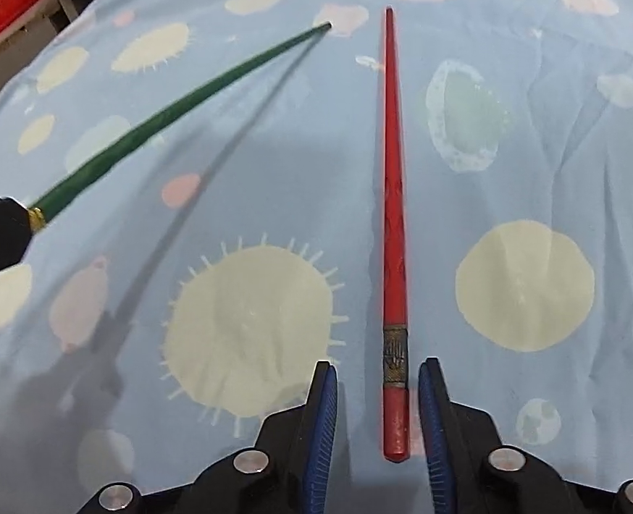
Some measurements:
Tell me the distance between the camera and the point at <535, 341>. 4.9 inches
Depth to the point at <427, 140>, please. 6.9 inches
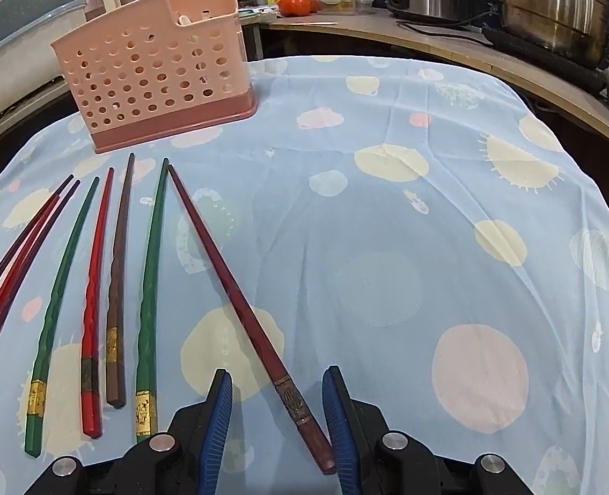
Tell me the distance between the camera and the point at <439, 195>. 7.6 inches
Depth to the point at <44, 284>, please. 6.9 inches
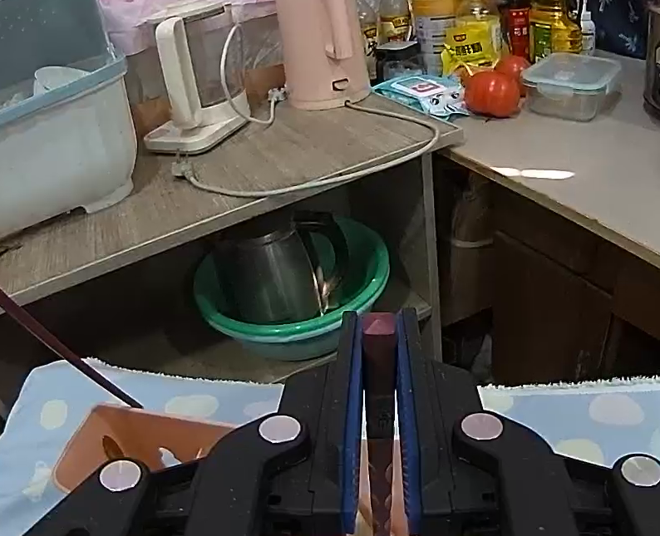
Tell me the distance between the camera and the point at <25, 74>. 27.2 inches
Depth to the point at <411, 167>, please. 30.9 inches
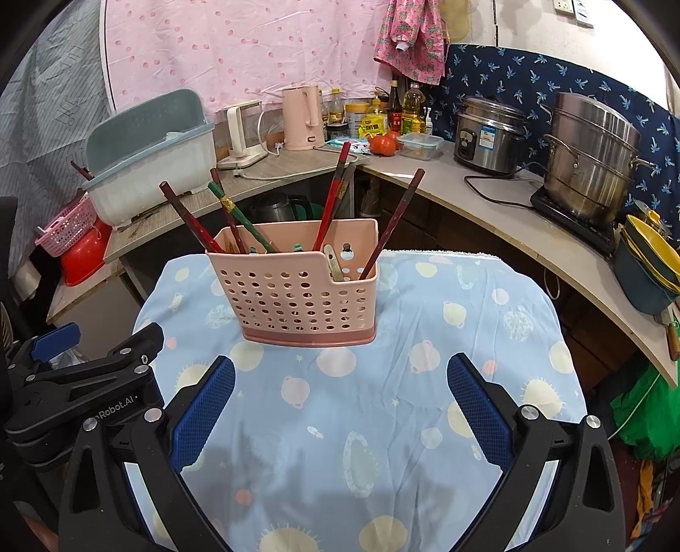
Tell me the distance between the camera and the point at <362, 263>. 12.6 inches
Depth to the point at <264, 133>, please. 33.4 inches
